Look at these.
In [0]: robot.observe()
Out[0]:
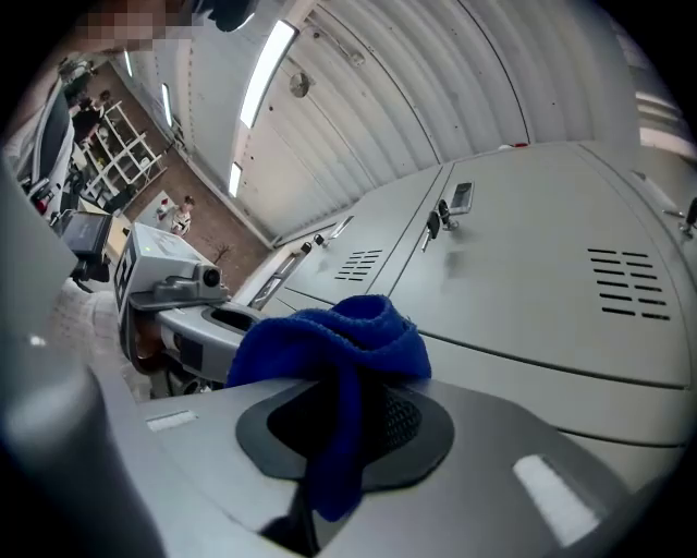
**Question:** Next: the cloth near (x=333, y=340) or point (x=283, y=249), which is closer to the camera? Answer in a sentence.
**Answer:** Pretty sure it's the cloth near (x=333, y=340).

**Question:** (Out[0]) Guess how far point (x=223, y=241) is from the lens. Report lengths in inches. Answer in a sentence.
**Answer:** The camera is 145.6in from point (x=223, y=241).

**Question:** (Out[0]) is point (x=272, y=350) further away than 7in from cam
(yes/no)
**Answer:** no

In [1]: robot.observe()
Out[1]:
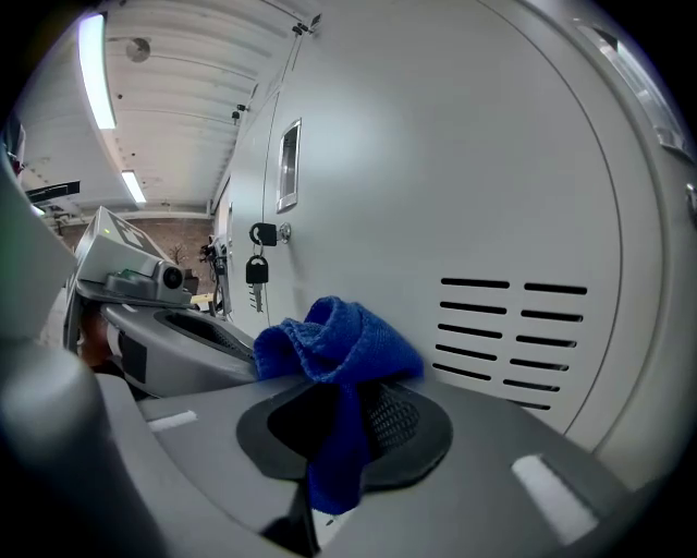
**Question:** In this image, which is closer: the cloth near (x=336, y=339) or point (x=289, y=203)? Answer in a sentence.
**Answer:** The cloth near (x=336, y=339) is in front.

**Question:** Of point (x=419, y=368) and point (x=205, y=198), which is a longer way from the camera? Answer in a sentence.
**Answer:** It's point (x=205, y=198).

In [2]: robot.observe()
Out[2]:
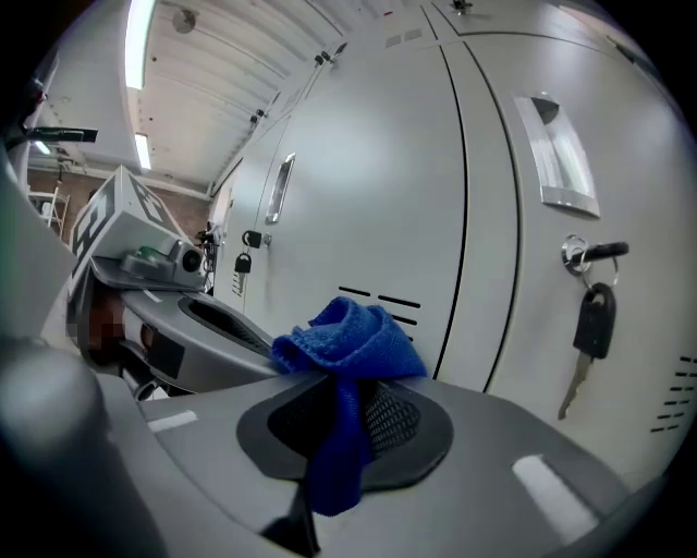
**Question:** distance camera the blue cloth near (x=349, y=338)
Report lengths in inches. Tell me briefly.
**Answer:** Depth: 3.0in.

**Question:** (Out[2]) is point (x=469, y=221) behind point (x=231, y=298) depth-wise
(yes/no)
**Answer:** no

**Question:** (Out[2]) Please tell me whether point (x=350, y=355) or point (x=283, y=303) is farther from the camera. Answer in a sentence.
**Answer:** Point (x=283, y=303) sits farther back.

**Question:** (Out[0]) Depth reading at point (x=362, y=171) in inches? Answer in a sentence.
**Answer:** It's roughly 63.8in from the lens.

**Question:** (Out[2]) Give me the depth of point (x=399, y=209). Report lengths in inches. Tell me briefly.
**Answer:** 4.2in from the camera.

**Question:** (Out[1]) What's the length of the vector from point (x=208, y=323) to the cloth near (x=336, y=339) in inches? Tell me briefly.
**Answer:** roughly 3.9in

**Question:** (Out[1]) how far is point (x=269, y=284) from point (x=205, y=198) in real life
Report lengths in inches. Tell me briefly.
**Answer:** Around 189.4in, point to point.

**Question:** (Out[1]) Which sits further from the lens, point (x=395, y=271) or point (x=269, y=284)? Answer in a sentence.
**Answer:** Point (x=269, y=284) is further away.

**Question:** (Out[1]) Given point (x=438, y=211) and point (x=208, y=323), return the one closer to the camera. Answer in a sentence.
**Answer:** I'd say point (x=438, y=211).

